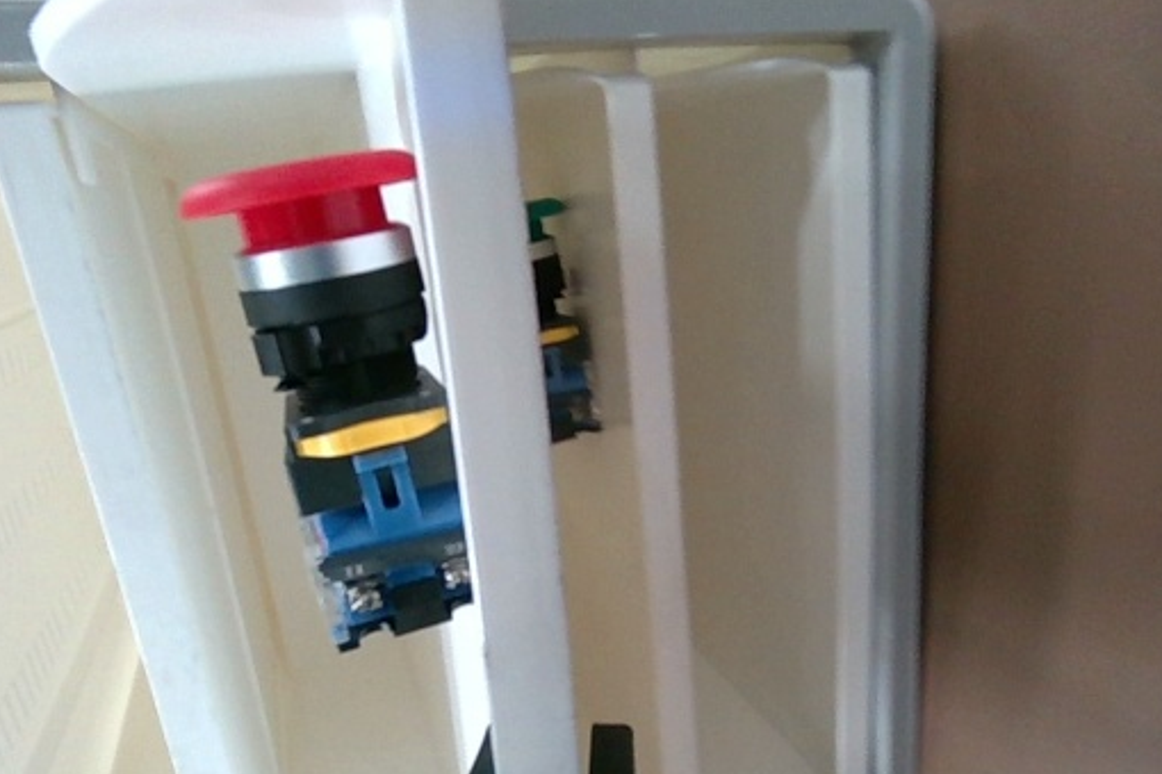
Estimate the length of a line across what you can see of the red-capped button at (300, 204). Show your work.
Physical size ≈ 1.2 cm
Edges: (293, 161), (308, 244)
Size in pixels = √((308 - 293)² + (244 - 161)²) = 84 px
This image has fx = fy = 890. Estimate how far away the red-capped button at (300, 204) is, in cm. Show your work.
Distance = focal length · physical size / size in pixels = 890 · 1.2 / 84 = 12.7 cm
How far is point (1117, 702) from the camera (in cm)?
22.0
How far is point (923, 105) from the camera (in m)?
0.240
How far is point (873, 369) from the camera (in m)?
0.263
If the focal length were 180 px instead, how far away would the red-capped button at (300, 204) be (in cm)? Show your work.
Distance = focal length · physical size / size in pixels = 180 · 1.2 / 84 = 2.6 cm
